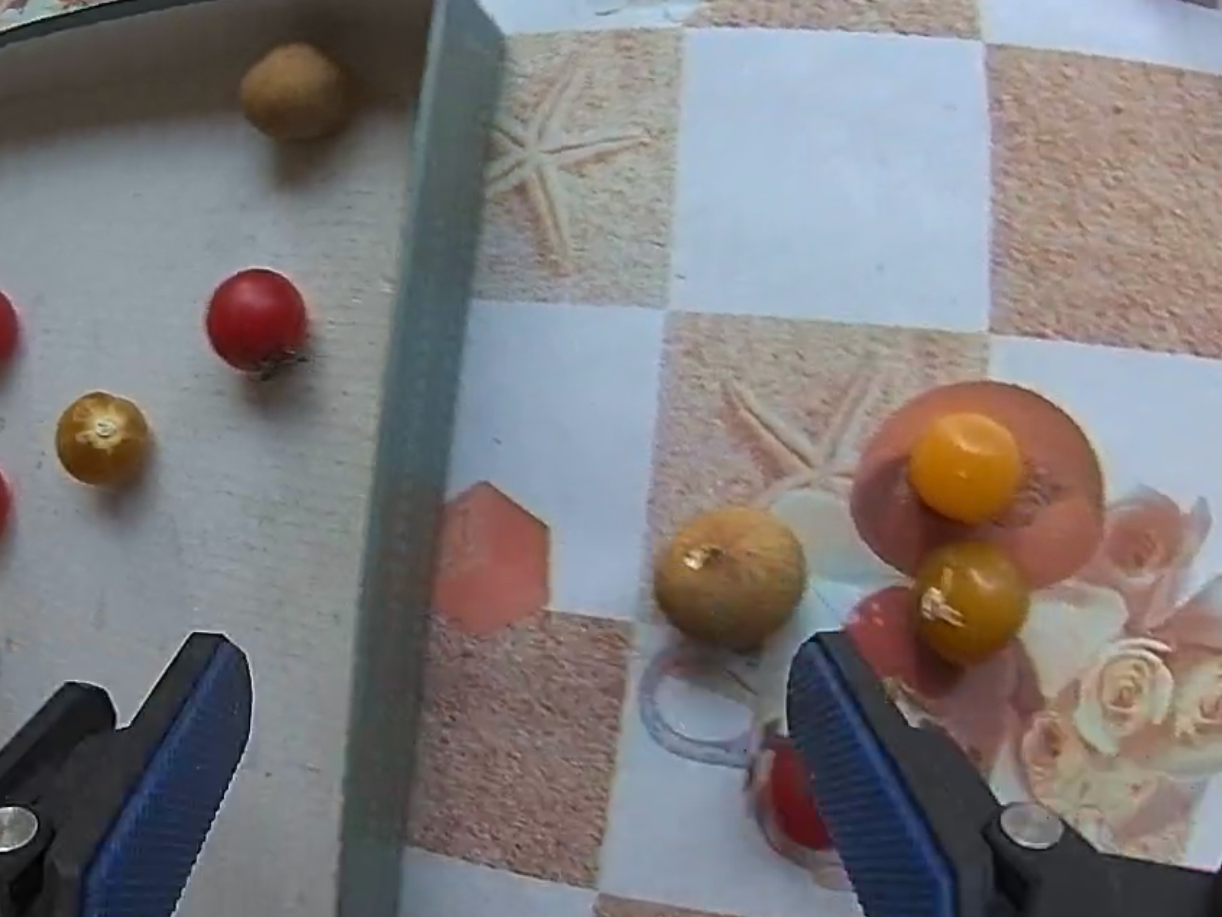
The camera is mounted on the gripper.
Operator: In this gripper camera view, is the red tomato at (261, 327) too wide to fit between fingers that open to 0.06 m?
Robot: nope
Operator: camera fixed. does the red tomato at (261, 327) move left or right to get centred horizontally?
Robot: right
